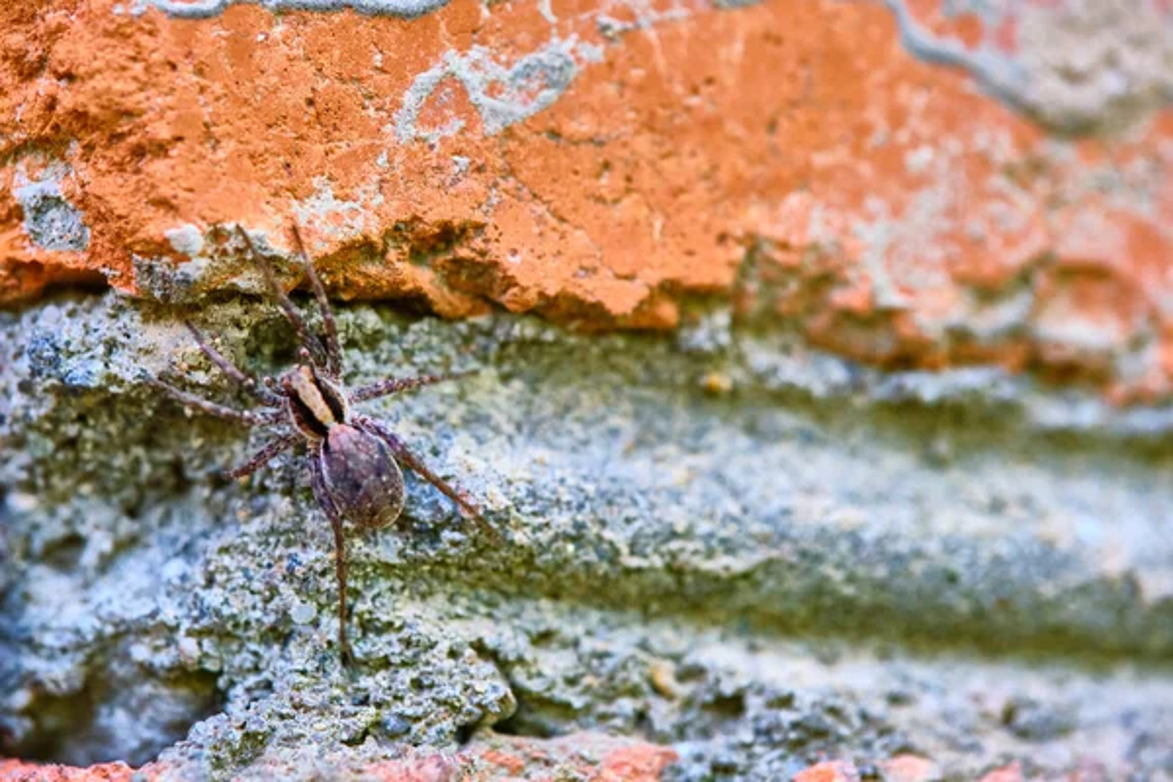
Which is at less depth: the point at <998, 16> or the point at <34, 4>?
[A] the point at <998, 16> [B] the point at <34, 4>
B

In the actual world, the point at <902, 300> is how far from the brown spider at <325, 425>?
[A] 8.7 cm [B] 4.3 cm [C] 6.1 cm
B

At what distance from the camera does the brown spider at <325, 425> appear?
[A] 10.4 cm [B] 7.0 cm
A

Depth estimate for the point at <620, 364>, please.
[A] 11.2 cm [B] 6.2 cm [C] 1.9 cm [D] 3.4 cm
A

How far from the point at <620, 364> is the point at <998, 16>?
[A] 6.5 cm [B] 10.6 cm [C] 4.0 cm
C

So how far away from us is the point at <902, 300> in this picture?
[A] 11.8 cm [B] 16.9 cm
A

